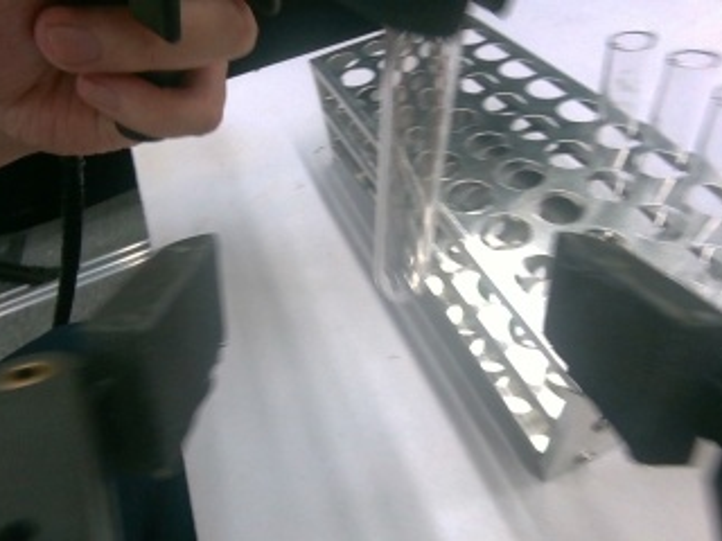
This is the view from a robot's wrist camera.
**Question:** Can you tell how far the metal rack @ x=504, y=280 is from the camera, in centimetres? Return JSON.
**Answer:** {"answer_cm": 16.5}

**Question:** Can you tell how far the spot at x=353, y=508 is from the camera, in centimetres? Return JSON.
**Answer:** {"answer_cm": 19.3}

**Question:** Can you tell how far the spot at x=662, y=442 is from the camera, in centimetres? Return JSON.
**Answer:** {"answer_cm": 8.0}

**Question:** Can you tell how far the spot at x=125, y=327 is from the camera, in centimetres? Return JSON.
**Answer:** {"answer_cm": 6.9}

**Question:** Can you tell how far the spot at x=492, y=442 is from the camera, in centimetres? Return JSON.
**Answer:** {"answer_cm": 20.2}

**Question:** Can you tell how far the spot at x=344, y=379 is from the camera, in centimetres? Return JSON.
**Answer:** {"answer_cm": 23.1}

